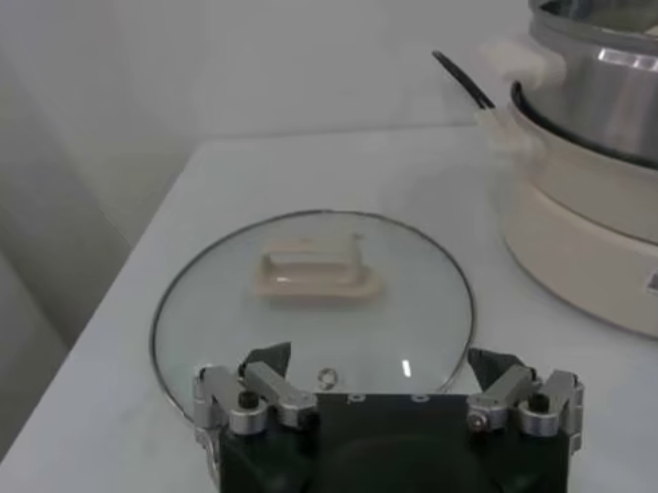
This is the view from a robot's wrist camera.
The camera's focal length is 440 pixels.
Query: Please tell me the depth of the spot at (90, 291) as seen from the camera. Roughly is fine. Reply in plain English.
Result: About 890 mm from the camera.
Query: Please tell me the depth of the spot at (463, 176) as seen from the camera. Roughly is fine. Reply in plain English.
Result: About 555 mm from the camera.
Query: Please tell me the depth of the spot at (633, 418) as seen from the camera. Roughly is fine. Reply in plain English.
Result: About 290 mm from the camera.
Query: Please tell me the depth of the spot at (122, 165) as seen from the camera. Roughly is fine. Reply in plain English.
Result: About 728 mm from the camera.
